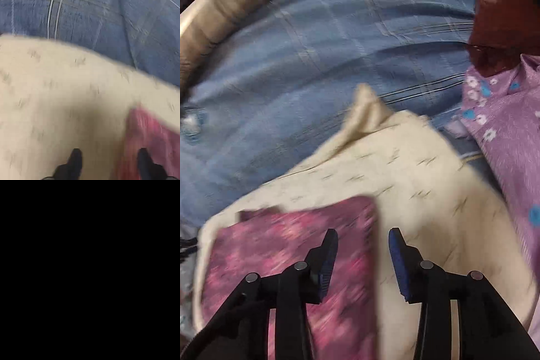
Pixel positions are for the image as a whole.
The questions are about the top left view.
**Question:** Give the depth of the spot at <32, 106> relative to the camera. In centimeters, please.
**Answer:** Approximately 19.0 centimeters.

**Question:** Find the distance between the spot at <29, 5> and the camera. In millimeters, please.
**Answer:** 199 millimeters, roughly.

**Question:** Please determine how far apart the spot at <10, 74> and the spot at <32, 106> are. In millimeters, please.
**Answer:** About 63 millimeters apart.

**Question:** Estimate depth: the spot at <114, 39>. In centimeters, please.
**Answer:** The depth is 22.8 centimeters.

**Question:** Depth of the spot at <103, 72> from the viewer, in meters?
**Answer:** 0.231 meters, roughly.

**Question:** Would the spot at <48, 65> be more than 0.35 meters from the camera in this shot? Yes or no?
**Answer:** no

